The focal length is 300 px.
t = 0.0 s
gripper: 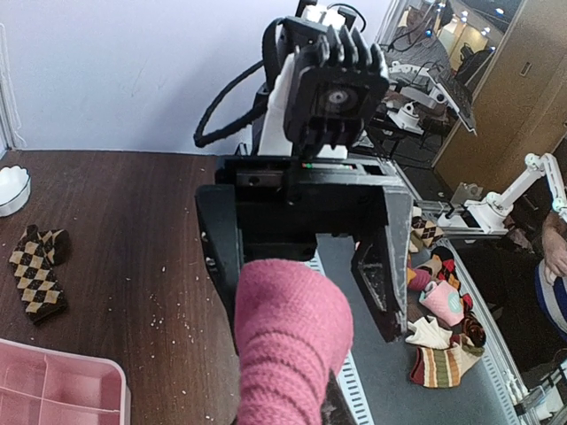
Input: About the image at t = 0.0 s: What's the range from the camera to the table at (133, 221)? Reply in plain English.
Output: From the lens, the table at (133, 221) is about 55.4 cm away.
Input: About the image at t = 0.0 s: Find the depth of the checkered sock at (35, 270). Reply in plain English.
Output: Seen from the camera, the checkered sock at (35, 270) lies at a depth of 39.9 cm.
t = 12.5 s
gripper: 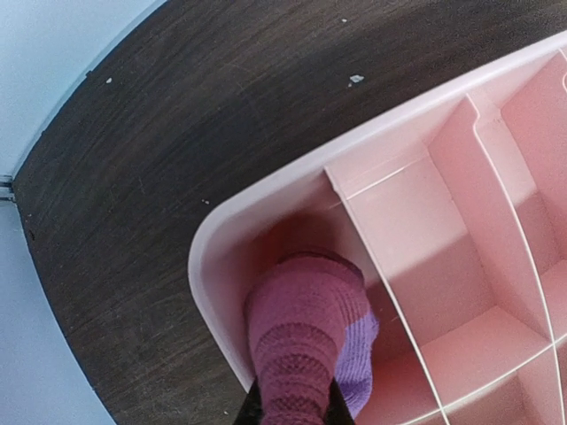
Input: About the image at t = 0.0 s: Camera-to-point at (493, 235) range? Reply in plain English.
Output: The point at (493, 235) lies at roughly 89.6 cm from the camera.
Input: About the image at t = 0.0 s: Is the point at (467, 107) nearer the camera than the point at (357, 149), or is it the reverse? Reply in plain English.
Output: In the comparison between the point at (467, 107) and the point at (357, 149), the closer to the camera is the point at (467, 107).
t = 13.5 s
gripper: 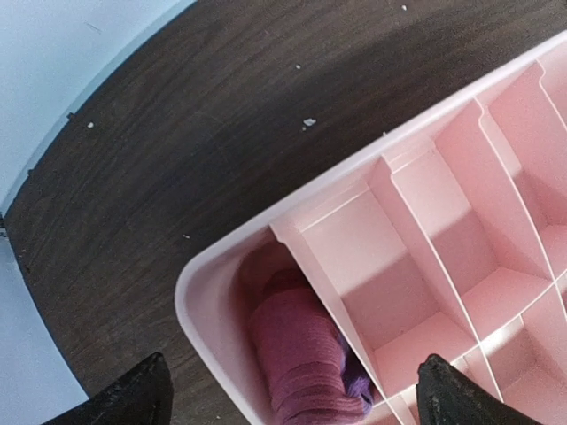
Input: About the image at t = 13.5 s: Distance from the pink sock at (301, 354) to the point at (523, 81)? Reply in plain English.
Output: The distance from the point at (523, 81) to the pink sock at (301, 354) is 20.6 cm.
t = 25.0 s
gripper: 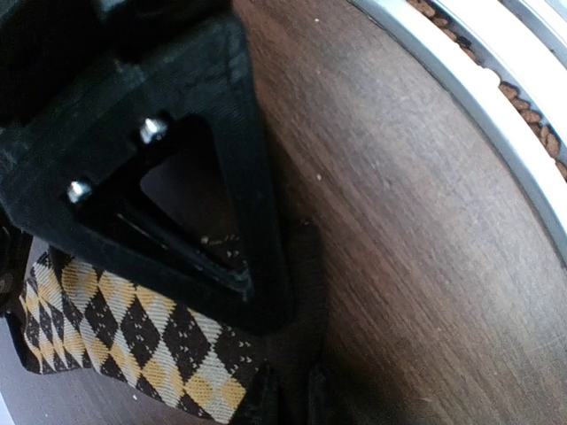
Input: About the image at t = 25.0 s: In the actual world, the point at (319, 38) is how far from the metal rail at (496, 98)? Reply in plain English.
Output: From the point at (319, 38) to the metal rail at (496, 98) it is 6.6 cm.
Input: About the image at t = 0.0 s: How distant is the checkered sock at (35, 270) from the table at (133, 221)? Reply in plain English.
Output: From the table at (133, 221) to the checkered sock at (35, 270) it is 22.6 cm.
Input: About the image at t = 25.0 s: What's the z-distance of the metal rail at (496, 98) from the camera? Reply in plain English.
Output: The estimated depth of the metal rail at (496, 98) from the camera is 7.5 cm.
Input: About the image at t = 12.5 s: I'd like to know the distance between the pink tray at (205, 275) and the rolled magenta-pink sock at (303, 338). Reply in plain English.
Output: The pink tray at (205, 275) and the rolled magenta-pink sock at (303, 338) sit about 5.1 cm from each other.
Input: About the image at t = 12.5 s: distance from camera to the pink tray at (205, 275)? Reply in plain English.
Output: In camera coordinates, the pink tray at (205, 275) has a depth of 10.8 cm.
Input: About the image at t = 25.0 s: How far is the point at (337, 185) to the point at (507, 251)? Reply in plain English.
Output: The point at (507, 251) lies at a distance from the point at (337, 185) of about 5.8 cm.
